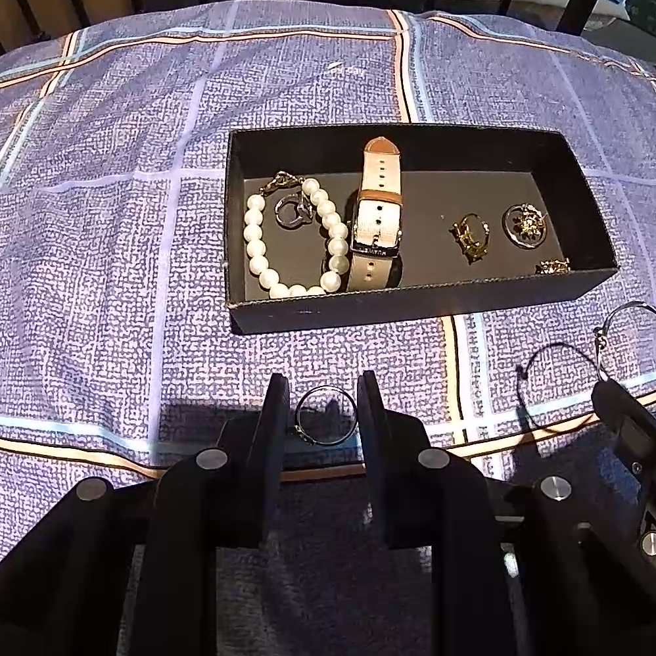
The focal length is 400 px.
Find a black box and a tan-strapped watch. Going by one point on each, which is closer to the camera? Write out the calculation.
Black box: at (458, 169), depth ≈ 24.0 cm
Tan-strapped watch: at (378, 208), depth ≈ 15.9 cm
Comparison: 15.9 < 24.0
Closer: tan-strapped watch
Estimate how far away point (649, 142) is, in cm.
26.4
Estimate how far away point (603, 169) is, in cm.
25.0
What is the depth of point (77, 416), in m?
0.163
